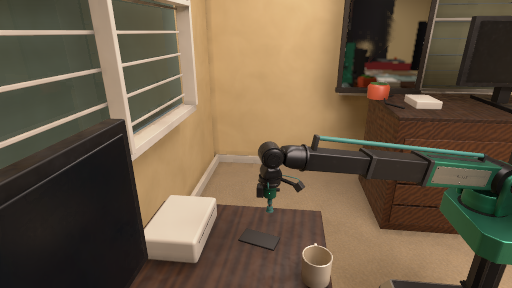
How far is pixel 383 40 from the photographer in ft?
8.423

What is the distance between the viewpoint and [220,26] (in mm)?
3001

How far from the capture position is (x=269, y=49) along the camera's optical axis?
3023 millimetres

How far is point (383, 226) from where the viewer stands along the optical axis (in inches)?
90.99

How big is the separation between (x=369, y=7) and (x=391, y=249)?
6.457 ft

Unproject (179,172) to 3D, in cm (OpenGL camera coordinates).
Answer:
(-64.1, -23.9, -243.9)

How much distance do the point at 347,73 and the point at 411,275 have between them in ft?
5.646

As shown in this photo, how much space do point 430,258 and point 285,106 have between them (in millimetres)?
1918

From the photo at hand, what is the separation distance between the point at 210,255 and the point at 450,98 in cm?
250.4

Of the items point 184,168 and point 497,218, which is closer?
point 497,218

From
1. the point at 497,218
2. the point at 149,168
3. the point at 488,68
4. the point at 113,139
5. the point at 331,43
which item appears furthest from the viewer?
the point at 331,43

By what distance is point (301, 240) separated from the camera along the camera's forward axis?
3.498 ft

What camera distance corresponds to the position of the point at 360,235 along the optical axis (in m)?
2.252

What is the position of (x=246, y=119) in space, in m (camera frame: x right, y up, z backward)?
(-0.109, 0.280, -3.327)

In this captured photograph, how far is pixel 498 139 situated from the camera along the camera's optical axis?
6.446ft

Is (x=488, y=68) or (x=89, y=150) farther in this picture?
(x=488, y=68)

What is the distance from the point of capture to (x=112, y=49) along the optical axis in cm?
116.3

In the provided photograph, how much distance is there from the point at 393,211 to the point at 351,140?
5.352ft

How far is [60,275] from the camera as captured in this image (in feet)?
1.496

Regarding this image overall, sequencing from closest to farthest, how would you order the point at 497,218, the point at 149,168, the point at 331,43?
the point at 497,218
the point at 149,168
the point at 331,43

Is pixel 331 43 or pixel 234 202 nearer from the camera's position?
pixel 234 202

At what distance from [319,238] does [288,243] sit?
0.120 m

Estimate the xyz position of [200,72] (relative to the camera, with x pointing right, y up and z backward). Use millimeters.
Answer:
(-550, 709, -2888)
